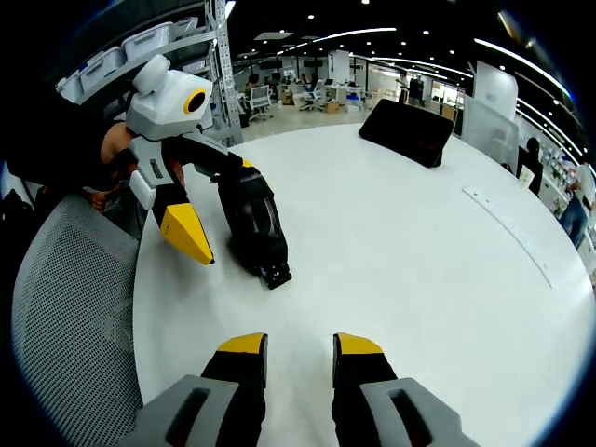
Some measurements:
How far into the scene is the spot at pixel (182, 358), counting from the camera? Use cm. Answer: 14 centimeters
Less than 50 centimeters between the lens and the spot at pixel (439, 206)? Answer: yes
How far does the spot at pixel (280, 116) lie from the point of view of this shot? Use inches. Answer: 137 inches
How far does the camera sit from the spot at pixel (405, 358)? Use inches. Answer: 5 inches
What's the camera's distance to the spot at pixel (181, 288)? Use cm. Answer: 19 centimeters
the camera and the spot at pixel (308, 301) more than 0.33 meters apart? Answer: no
